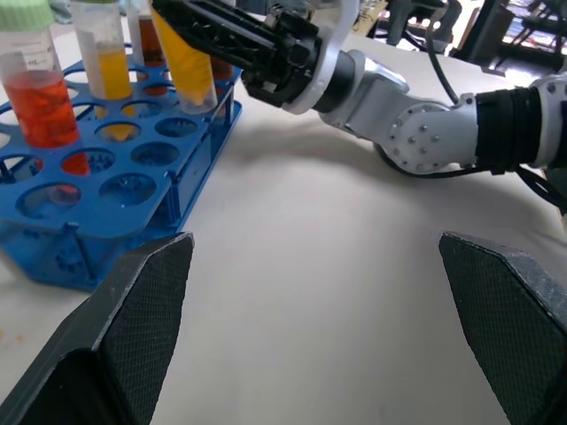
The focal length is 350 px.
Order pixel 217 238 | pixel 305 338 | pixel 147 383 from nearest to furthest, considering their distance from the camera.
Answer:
pixel 147 383
pixel 305 338
pixel 217 238

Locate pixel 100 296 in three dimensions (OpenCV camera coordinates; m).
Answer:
(-0.034, 0.016, 0.065)

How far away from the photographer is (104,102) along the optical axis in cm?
24.9

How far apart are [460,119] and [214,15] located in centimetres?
18.8

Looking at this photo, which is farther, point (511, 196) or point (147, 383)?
point (511, 196)

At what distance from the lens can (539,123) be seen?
245 mm

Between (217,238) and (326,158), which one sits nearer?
(217,238)

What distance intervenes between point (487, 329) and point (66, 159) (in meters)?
0.216

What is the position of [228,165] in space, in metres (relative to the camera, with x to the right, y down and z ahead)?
(-0.044, -0.039, 0.286)

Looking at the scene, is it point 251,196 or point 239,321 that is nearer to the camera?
point 239,321

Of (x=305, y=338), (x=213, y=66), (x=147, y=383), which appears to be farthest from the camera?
(x=213, y=66)

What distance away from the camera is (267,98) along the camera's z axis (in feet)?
0.876

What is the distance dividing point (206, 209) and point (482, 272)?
193 millimetres

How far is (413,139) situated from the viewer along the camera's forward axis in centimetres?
27.2

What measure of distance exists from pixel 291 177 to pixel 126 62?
0.485 ft

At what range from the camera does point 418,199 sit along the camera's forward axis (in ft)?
0.917

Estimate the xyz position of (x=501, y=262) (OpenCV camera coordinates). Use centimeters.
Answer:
(4.6, 1.1, 7.2)

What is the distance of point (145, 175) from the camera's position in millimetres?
196

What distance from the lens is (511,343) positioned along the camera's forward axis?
0.228 ft

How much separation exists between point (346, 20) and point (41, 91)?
0.631 ft

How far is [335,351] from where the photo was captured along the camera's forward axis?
0.174 metres

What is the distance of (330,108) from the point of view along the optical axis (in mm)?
282

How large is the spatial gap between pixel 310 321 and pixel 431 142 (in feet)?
0.566
